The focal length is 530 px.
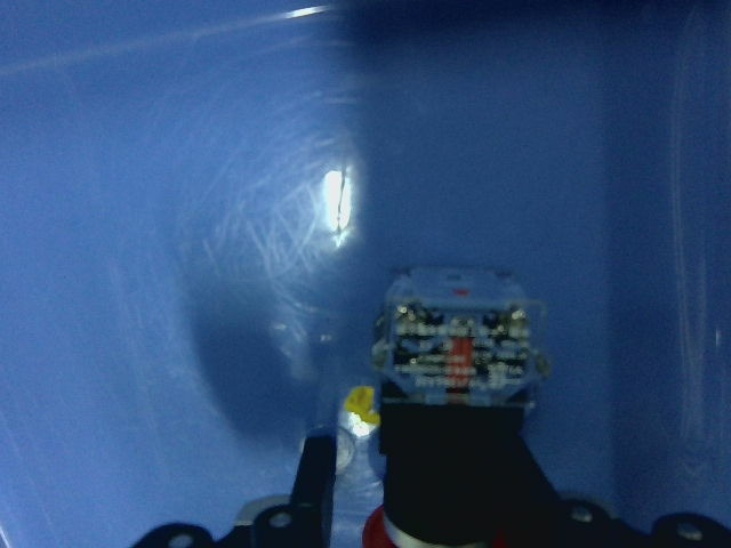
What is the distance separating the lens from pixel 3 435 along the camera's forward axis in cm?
16.3

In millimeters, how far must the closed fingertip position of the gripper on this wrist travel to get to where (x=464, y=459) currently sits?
44

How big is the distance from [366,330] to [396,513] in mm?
46

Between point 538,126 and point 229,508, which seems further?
point 229,508

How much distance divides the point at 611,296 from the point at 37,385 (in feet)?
0.54

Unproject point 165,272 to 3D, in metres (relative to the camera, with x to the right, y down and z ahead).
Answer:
(-0.055, -0.001, 0.143)

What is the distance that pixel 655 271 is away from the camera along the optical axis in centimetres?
13.5

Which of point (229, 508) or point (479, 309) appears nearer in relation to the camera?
point (479, 309)

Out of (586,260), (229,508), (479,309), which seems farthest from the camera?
(229,508)

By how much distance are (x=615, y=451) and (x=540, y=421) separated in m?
0.02

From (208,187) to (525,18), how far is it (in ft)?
0.28

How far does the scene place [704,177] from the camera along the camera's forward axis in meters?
0.13

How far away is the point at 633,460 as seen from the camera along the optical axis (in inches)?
6.05

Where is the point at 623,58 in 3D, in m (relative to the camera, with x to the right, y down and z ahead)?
(0.058, -0.049, 0.120)

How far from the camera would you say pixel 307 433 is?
0.16 m

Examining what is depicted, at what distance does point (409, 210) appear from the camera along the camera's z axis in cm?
13.2

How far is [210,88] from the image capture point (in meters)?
0.13

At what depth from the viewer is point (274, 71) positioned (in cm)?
12.6

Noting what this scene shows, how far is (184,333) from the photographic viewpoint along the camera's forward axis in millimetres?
148

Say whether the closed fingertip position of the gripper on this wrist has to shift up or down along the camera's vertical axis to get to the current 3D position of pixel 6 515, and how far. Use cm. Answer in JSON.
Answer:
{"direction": "down", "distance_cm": 2.1}

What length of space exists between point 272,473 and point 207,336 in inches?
1.88

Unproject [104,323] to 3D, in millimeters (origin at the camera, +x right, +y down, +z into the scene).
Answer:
(-74, 13, 148)

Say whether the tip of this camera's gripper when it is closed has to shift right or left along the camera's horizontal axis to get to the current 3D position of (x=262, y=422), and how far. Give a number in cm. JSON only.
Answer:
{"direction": "left", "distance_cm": 4.4}

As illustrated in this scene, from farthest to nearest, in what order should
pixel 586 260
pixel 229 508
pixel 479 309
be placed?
pixel 229 508 > pixel 586 260 > pixel 479 309

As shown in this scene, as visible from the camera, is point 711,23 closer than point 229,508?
Yes

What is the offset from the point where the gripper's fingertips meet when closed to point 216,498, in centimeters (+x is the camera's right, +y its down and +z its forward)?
(-6.0, 1.2, 0.4)
